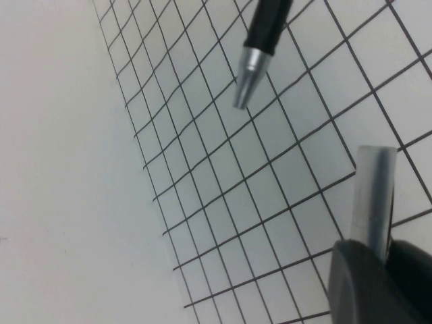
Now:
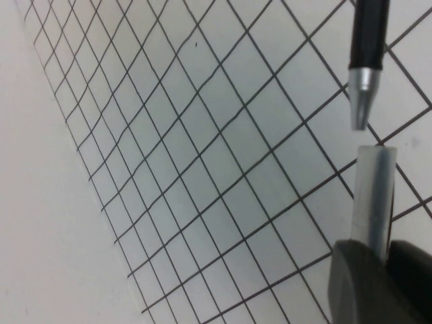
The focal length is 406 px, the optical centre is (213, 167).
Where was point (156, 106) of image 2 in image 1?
[211, 68]
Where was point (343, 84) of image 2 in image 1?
[421, 53]
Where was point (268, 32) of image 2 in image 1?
out of view
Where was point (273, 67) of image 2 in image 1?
[344, 32]
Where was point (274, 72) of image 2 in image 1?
[345, 37]
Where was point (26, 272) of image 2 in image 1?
[70, 216]
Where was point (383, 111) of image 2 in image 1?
out of view
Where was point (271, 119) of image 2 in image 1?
[334, 87]
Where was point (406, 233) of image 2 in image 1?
out of view
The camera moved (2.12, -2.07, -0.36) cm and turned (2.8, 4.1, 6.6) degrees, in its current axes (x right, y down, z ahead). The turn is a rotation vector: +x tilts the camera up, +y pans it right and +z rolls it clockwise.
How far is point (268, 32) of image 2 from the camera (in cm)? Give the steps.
In image 1: out of view, so can't triangulate
Depth: about 39.6 cm
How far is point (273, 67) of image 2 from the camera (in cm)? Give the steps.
In image 1: (344, 32)
Lens distortion: small
Corrected for the turn = (344, 32) rotated by (-2.8, -4.1, -6.6) degrees = (296, 44)
Shift in x = 296 - 273 = 23 px
Pixels from centre = 296 - 213 = 83 px
Depth = (focal length * move right - pixels from centre * move ahead) / shift = (406 * 2.12 - 83 * (-0.36)) / 23 = (860.72 - (-29.88)) / 23 = 890.6 / 23 = 38.7 cm
